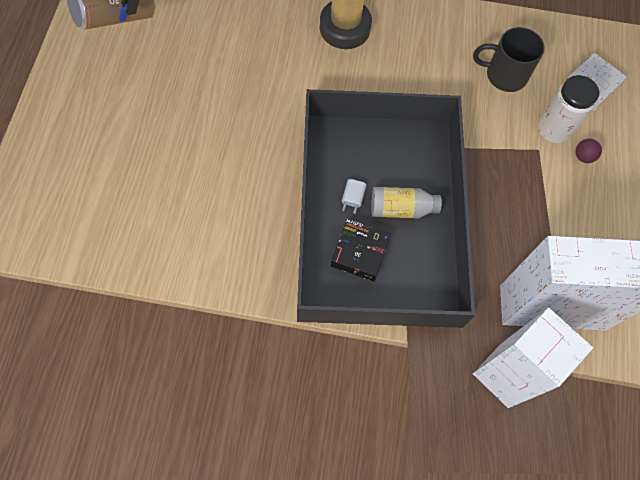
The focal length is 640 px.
What's the distance to the box at [575, 283] from the camera position? Roughly is fine. Reply in plain English. 0.81 m.
Is distance camera to the mug at [507, 68] smaller than 2 m? Return a boolean. True
Identify whichever of the jar at [568, 108] and the surface at [291, 331] lies farther from the camera. Reply in plain English. The surface at [291, 331] is more distant.
Need the farther of the surface at [373, 389] and the surface at [387, 279] from the camera. Reply in plain English. The surface at [373, 389], by depth.
Which one is more in the foreground, the surface at [200, 403] or the surface at [353, 217]? Reply in plain English. The surface at [353, 217] is nearer the lens.
